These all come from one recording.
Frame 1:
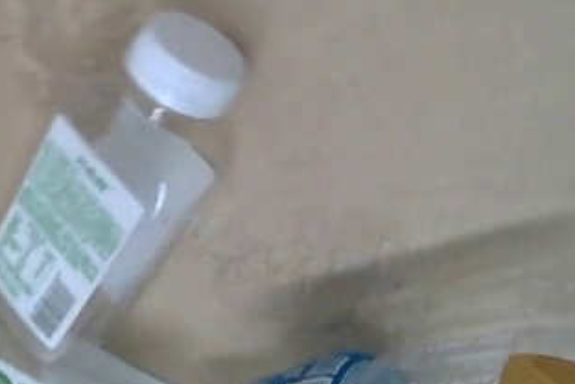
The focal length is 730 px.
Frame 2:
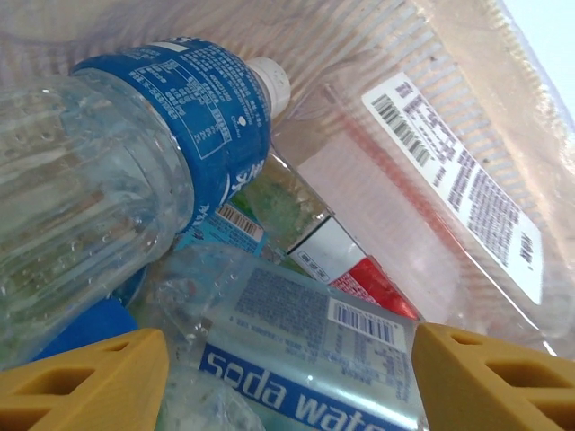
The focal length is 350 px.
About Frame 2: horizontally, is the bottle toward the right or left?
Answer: Left.
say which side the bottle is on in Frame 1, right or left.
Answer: Left.
